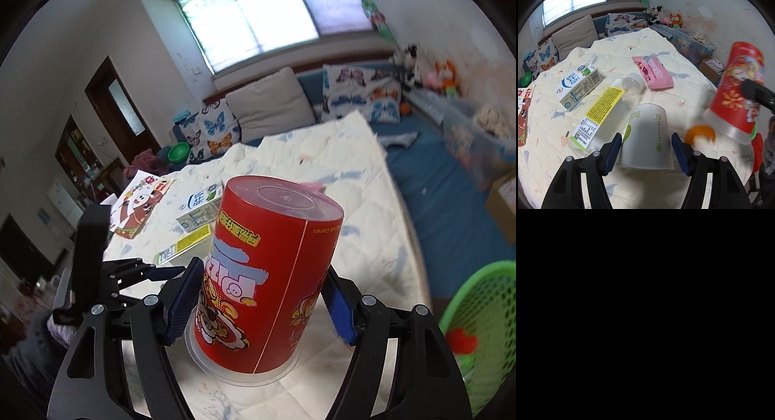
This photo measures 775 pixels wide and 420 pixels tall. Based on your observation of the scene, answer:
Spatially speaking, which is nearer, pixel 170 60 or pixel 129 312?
pixel 129 312

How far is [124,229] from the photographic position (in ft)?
1.676

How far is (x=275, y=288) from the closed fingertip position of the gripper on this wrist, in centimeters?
5.1

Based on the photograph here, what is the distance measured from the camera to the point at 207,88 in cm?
192.1

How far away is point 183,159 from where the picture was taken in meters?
1.765

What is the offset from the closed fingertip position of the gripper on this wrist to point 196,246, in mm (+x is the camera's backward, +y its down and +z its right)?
(-136, 16, -89)

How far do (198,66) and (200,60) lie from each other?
0.442 ft

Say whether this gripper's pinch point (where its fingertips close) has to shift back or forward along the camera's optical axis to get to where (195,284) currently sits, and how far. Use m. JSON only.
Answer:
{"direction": "back", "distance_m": 0.032}

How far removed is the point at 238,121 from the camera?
153.1 cm

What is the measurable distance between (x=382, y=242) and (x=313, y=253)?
0.601ft

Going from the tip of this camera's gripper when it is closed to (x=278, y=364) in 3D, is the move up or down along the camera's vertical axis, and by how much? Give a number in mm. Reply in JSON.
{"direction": "down", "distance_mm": 61}

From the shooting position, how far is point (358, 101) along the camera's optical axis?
1.071m

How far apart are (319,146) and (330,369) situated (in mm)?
411

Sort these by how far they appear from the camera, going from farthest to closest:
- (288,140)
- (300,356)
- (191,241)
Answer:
(288,140)
(191,241)
(300,356)

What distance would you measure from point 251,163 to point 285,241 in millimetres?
429

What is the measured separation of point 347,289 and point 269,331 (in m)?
0.043

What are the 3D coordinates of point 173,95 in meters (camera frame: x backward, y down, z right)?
(-1.678, -1.164, -0.885)

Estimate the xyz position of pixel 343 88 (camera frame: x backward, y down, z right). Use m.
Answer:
(-1.096, -0.819, 0.575)

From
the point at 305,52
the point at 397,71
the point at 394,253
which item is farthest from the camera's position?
the point at 305,52

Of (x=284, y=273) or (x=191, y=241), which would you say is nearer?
(x=284, y=273)

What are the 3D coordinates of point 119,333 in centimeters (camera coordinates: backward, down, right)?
(-5.6, 5.4, -6.0)

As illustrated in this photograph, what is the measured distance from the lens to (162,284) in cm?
30.4

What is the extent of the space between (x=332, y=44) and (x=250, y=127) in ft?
4.337

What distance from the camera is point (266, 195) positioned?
3.45 inches

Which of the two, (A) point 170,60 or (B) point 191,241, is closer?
(B) point 191,241

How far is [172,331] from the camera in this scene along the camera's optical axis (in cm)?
6.3

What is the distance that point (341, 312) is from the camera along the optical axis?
7.6 cm
